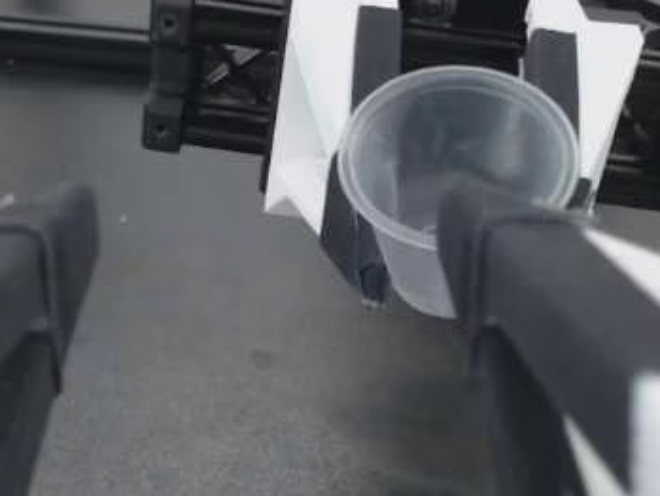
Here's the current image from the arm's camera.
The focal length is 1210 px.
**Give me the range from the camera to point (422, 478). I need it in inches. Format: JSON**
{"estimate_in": 17}

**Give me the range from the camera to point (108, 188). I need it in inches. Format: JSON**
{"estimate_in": 23}

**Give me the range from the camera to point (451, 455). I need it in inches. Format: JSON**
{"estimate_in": 17}

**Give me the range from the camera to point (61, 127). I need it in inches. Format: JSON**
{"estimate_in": 25}

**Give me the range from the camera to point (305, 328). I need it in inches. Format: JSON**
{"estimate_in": 19}

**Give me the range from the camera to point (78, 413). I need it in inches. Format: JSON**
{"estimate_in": 17}

